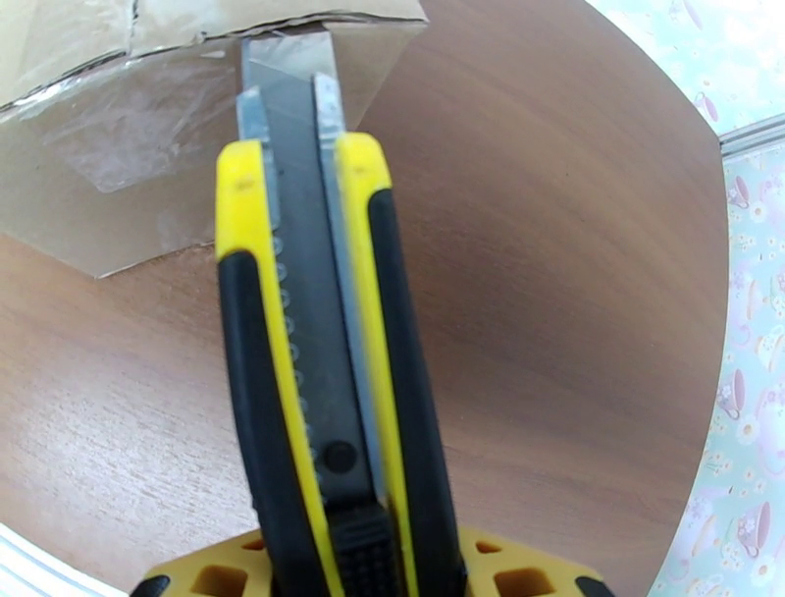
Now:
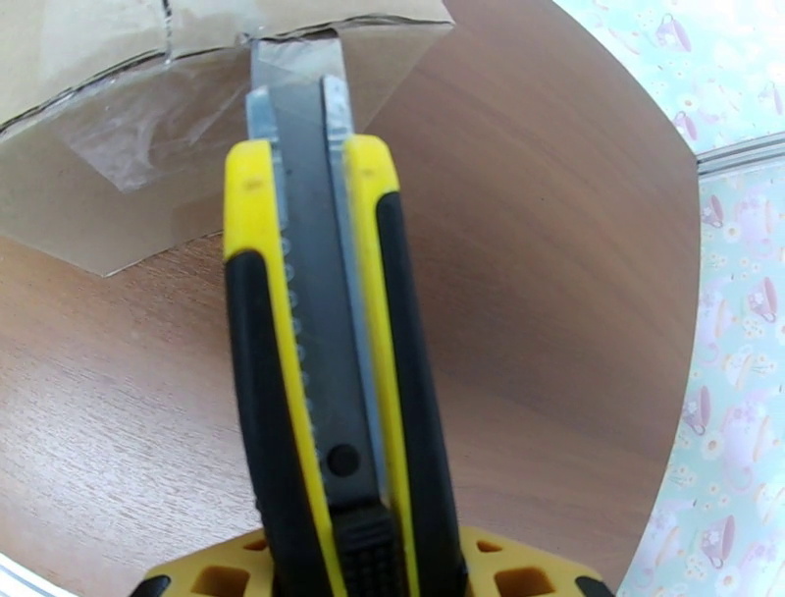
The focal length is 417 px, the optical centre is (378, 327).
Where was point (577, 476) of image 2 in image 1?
[613, 459]
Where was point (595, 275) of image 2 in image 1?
[624, 251]
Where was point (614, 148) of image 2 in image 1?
[636, 127]
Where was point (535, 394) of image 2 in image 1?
[568, 370]
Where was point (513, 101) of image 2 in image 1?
[532, 81]
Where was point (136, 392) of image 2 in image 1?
[161, 367]
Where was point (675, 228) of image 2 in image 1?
[702, 207]
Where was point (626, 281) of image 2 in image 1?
[655, 258]
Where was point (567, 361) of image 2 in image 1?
[600, 338]
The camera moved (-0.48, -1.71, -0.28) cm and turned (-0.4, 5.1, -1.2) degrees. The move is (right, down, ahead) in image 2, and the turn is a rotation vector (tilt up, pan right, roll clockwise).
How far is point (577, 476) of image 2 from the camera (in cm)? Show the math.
In image 1: (613, 459)
Lens distortion: too large to triangulate
Estimated depth ≈ 30.7 cm
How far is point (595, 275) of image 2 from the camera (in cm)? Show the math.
In image 1: (624, 251)
Lens distortion: too large to triangulate
Estimated depth ≈ 31.8 cm
